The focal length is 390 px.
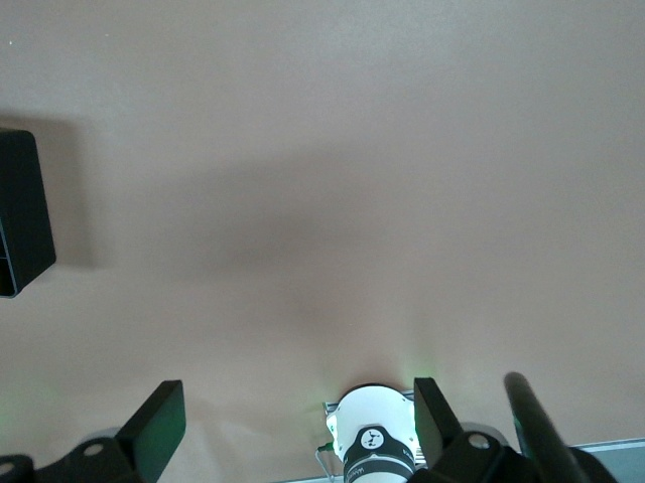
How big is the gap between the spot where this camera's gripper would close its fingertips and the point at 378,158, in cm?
46.5

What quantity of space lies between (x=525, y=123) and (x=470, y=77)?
0.343ft

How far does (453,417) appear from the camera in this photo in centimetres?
11.9

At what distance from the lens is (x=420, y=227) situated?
2.029ft

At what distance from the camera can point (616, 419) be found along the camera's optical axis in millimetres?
745

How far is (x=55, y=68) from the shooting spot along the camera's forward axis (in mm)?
552

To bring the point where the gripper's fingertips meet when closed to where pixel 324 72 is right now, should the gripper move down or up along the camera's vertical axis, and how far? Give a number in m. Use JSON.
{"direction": "up", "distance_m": 0.296}

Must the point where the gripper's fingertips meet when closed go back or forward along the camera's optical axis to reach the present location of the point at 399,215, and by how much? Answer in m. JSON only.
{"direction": "forward", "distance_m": 0.448}

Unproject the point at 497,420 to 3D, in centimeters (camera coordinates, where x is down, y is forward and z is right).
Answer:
(34.9, 76.0, 33.9)

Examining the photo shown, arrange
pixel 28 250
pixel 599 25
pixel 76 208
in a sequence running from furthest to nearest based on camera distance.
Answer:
pixel 76 208 > pixel 28 250 > pixel 599 25

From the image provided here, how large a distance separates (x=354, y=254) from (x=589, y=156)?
375 millimetres

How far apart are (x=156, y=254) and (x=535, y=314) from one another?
0.656 m

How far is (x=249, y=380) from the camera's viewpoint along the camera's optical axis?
29.69 inches

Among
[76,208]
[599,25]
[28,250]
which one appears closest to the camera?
[599,25]

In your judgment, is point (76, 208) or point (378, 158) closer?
point (378, 158)

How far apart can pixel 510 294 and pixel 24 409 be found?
0.991 m

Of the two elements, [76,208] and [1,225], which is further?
[76,208]

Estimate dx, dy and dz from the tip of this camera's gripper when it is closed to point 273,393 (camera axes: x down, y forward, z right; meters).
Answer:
(0.237, 0.600, -0.090)

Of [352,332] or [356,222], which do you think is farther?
[352,332]

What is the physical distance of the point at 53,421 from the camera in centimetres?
82.1

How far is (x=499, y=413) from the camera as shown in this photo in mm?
753

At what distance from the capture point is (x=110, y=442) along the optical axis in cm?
10.8

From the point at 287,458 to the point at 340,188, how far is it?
0.602 m

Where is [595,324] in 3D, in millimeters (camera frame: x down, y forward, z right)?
(141, 669, 468)

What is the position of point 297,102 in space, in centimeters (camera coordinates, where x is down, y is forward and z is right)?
(-20.1, 55.5, -3.9)

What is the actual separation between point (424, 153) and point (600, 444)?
2.283 ft

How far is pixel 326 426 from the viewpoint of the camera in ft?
2.589
